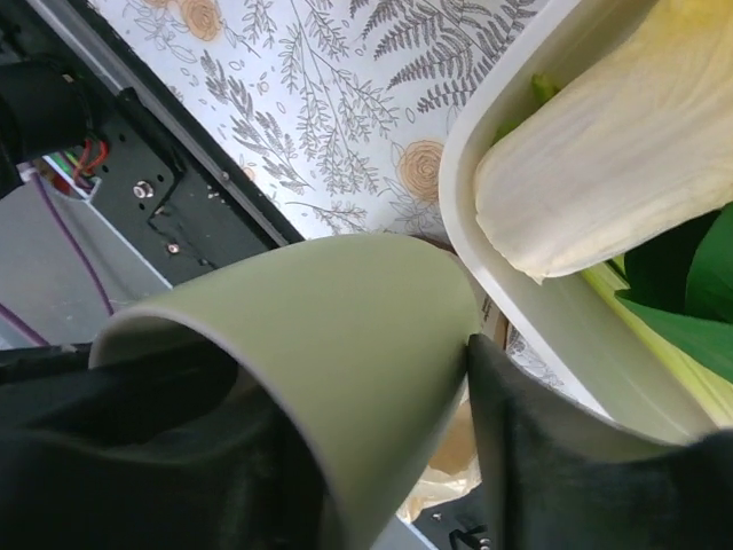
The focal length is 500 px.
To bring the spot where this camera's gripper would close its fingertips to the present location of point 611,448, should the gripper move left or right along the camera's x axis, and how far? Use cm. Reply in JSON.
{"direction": "right", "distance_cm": 2.0}

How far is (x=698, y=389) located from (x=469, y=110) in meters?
0.215

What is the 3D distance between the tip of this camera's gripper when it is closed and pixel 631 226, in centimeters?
10.9

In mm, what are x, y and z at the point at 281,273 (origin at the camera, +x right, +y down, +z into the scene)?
(-19, 0, 115)

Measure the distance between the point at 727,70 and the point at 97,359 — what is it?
0.205m

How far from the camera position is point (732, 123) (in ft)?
0.513

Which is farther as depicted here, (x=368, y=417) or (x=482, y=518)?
(x=482, y=518)

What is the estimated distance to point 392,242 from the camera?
14.3 cm

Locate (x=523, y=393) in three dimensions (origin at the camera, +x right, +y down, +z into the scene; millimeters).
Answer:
(30, 23, 93)

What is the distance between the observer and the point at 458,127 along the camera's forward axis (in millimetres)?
208

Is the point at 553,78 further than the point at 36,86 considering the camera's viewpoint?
No

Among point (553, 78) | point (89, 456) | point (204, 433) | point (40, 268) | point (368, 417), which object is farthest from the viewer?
point (40, 268)

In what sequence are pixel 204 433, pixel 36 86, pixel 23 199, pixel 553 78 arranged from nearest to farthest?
1. pixel 204 433
2. pixel 553 78
3. pixel 36 86
4. pixel 23 199

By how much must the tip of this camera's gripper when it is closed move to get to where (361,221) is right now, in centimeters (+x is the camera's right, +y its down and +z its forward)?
(-1.4, -5.7, 20.1)

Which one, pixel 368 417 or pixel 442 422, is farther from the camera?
pixel 442 422

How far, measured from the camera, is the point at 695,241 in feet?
0.772

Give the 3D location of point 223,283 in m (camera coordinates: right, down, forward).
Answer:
(-0.031, 0.002, 0.110)

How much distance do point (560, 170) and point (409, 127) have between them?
133 mm

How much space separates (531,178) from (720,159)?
2.58 inches

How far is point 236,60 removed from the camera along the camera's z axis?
32.8cm

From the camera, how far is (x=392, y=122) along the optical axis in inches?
11.97

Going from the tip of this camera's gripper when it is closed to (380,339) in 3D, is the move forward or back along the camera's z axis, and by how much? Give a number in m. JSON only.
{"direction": "back", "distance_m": 0.038}

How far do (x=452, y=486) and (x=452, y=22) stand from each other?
0.236 meters

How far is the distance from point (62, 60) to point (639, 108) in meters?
0.394

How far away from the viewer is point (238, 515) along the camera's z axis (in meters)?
0.065

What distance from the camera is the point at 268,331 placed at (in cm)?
9.8

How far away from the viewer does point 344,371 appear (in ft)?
0.328
